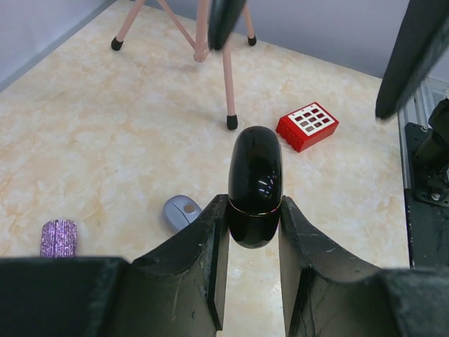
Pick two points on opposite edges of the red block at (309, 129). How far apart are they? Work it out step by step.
Physical span: about 7.0 cm
Edge pixels: (298, 109), (316, 142)
Apparent span = sqrt((316 - 298)^2 + (142 - 109)^2) = 38 px
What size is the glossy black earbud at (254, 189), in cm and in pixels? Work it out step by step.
Physical span: about 5.3 cm
Edge pixels: (249, 247), (261, 127)
Apparent span = sqrt((261 - 249)^2 + (247 - 127)^2) = 121 px
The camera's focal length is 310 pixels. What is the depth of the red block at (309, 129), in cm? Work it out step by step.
Distance from the camera = focal length * physical span / apparent span = 310 * 7.0 / 38 = 57.1 cm
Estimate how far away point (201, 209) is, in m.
0.450
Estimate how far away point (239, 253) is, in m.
0.421
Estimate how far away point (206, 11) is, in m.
0.539
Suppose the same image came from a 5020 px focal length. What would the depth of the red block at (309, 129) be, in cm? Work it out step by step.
Distance from the camera = focal length * physical span / apparent span = 5020 * 7.0 / 38 = 924.7 cm
